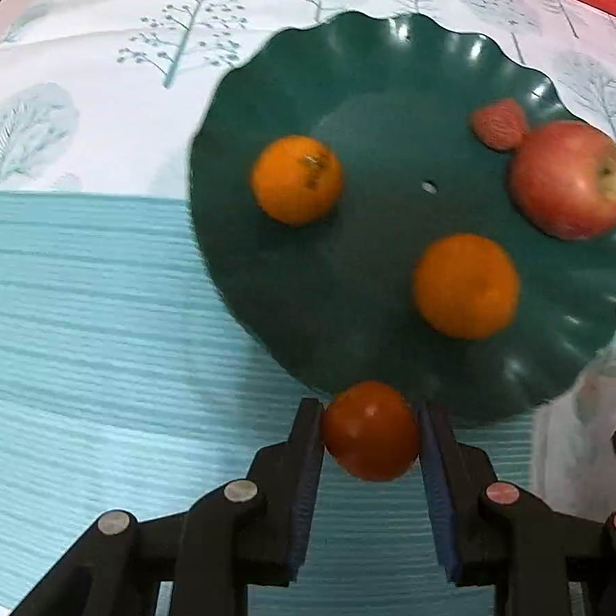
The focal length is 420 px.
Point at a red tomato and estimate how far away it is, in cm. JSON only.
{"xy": [370, 431], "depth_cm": 10.9}
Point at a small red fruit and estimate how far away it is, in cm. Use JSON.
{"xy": [498, 122], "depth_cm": 21.1}
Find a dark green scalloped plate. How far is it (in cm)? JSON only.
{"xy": [352, 67], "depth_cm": 22.1}
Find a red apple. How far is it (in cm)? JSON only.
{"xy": [569, 179], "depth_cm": 17.8}
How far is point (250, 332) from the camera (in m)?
0.159
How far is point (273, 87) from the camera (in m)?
0.201
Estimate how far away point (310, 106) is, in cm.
21.2
